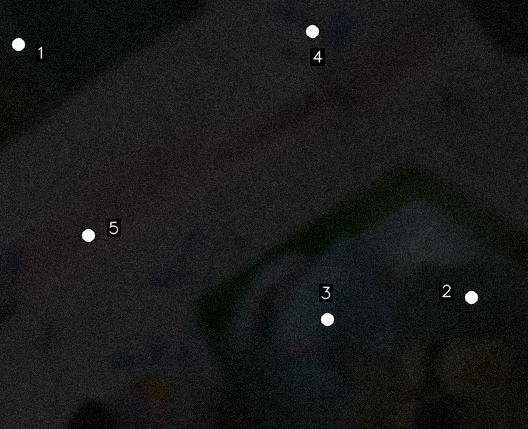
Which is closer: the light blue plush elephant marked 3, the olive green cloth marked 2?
the olive green cloth
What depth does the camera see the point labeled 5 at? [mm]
629 millimetres
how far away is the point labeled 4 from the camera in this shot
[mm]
562 millimetres
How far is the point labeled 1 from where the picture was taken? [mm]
882 millimetres
